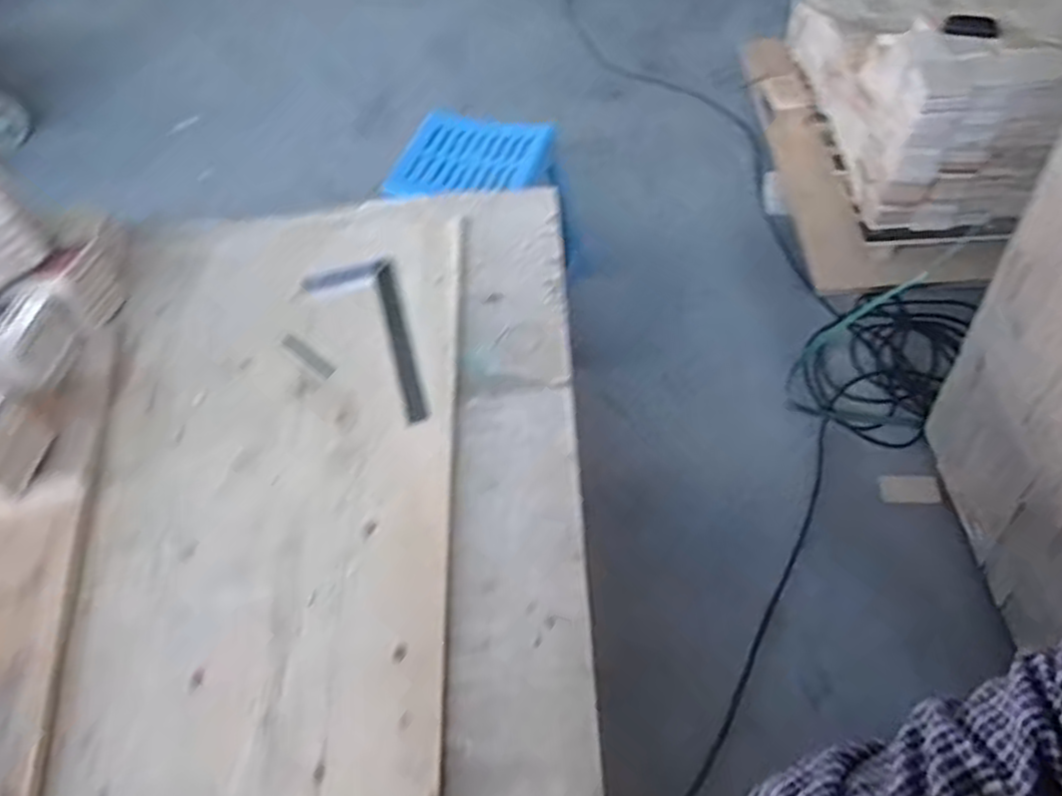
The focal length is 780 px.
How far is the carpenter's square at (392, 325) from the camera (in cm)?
93.2
